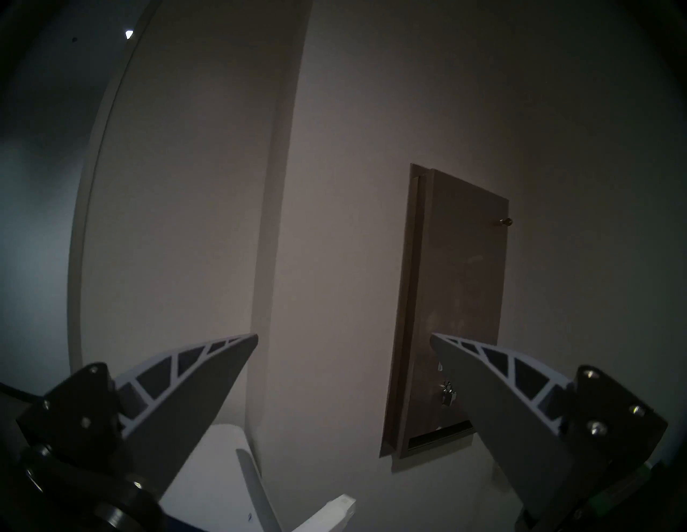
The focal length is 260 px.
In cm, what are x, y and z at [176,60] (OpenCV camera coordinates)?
(-44.8, -55.7, 57.2)

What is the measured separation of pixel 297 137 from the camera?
47.9 centimetres

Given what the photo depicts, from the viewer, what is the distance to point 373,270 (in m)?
0.562

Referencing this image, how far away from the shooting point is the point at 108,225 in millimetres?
543

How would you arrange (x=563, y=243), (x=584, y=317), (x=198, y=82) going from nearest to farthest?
(x=198, y=82) < (x=584, y=317) < (x=563, y=243)

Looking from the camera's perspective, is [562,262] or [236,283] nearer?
[236,283]

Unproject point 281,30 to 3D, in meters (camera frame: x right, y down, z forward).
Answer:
(-0.185, -0.718, 0.675)

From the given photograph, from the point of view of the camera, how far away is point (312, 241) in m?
0.501

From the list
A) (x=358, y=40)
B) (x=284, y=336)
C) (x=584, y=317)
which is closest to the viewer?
(x=284, y=336)

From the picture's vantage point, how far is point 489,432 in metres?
0.073

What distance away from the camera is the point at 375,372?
0.572m

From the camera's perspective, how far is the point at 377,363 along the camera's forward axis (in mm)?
574

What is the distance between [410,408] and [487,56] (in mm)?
1111

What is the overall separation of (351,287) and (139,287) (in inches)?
20.23

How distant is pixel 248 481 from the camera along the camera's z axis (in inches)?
17.62

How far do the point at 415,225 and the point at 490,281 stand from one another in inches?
10.47

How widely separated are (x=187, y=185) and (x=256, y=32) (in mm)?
506

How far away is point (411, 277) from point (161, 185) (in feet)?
2.105

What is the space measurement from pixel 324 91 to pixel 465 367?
0.576 meters

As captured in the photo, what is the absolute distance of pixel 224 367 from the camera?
0.281 ft

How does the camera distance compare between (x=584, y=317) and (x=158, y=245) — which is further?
(x=584, y=317)

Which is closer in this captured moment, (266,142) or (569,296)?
(266,142)

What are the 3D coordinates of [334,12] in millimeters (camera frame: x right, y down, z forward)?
(-19, -586, 501)
